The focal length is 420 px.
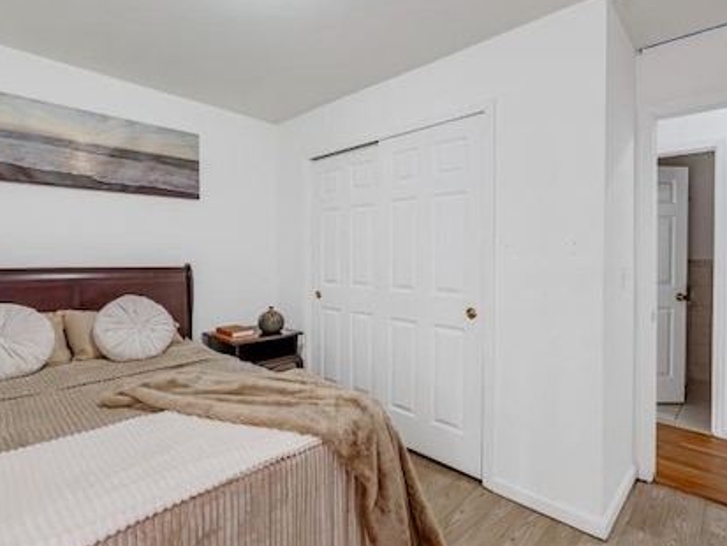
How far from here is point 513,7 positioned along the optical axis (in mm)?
1919

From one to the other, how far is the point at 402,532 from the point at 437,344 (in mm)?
1213

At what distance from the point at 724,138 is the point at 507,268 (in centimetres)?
198

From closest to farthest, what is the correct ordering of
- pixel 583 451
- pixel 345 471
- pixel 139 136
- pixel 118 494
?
pixel 118 494, pixel 345 471, pixel 583 451, pixel 139 136

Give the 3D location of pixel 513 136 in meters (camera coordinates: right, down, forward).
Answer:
(0.75, -0.70, 2.13)

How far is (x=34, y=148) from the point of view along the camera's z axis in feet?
7.76

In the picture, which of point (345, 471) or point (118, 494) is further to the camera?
point (345, 471)

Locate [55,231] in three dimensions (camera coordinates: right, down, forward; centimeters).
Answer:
(-188, -26, 250)

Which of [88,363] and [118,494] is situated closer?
[118,494]

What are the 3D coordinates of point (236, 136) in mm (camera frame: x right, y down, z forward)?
(-1037, -1121, 3341)

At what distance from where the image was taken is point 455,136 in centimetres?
239

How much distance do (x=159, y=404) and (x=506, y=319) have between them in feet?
5.40

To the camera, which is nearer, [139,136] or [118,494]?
[118,494]

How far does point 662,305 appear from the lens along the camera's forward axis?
3540 millimetres

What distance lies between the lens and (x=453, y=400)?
250 cm

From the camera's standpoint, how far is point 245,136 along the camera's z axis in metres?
3.40

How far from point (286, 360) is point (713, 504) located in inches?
102

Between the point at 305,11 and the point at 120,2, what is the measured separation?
2.80 ft

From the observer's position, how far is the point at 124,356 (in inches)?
88.7

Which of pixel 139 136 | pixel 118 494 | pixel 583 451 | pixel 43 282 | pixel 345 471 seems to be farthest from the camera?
pixel 139 136

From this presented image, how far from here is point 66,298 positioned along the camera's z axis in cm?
244

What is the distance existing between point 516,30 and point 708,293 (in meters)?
3.00

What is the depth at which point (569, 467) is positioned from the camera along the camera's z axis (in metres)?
2.02
